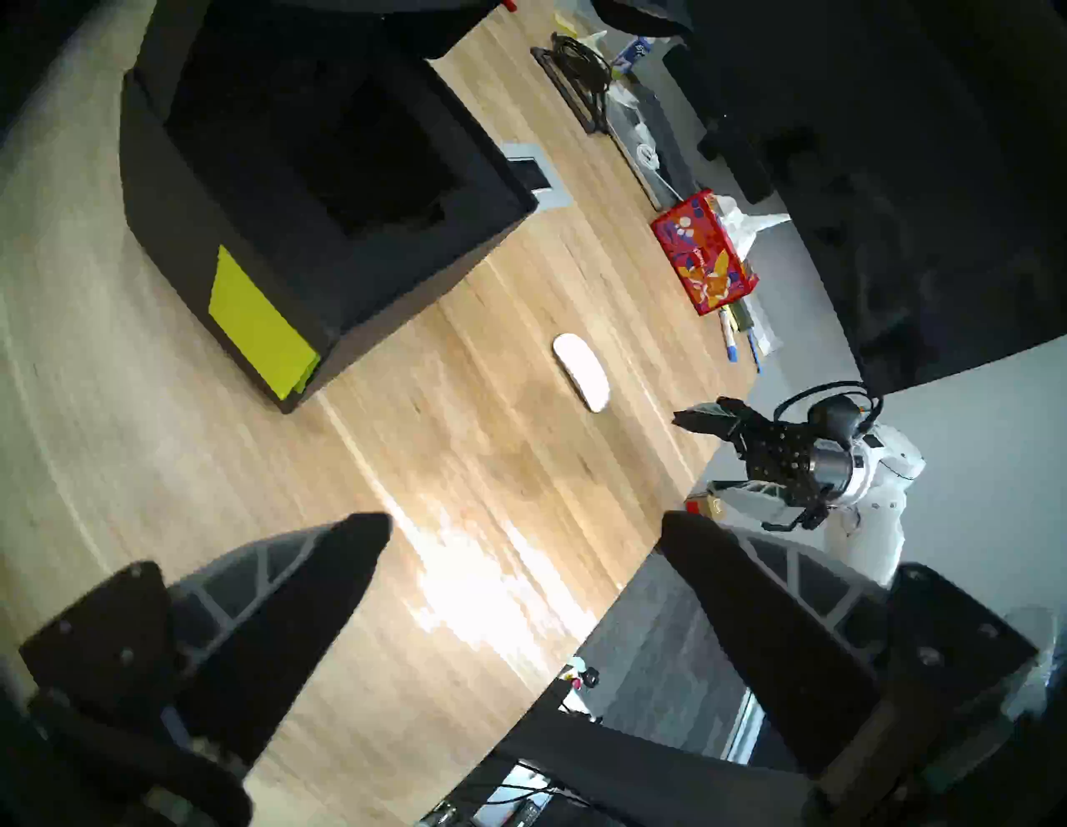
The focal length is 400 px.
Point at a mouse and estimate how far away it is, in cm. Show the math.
Location: (579, 372)
Opposite edges: (560, 334), (607, 407)
Size in pixels = sqrt((607 - 560)**2 + (407 - 334)**2) = 87 px
Real size ~ 11.7 cm
Distance from the camera = focal length * real size / size in pixels = 400 * 11.7 / 87 = 53.8 cm
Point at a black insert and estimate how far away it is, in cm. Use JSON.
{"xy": [384, 161], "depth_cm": 25.0}
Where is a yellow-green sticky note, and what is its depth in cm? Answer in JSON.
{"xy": [259, 328], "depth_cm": 21.5}
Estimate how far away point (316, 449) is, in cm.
31.4
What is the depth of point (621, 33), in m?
1.03
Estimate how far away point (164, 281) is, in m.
0.26
